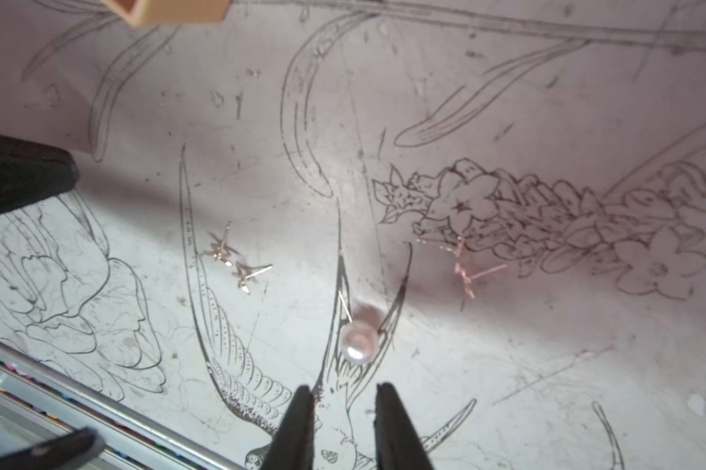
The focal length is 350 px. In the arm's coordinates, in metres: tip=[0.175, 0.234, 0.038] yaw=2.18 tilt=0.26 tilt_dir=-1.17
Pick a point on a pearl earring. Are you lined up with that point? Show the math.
Pearl earring: pixel (359, 341)
Going straight down, the gripper lands at: (369, 321)
Error right in the image ≈ -0.004 m
Error up in the image ≈ -0.009 m
Image right, in the arm's axes = (cos(yaw), sin(yaw)) = (cos(2.18), sin(2.18)) = (-0.572, 0.820)
Image up, in the arm's axes = (-sin(yaw), cos(yaw)) = (-0.820, -0.572)
Move = error right × image right + error up × image up = -0.004 × (-0.572, 0.820) + (-0.009) × (-0.820, -0.572) = (0.010, 0.002) m
Target = tip + move = (0.175, 0.234) + (0.010, 0.002) = (0.185, 0.236) m
Distance to move = √(0.010² + 0.002²) = 0.010 m
Lined up (within 0.02 m)? 0.010 < 0.02, so yes
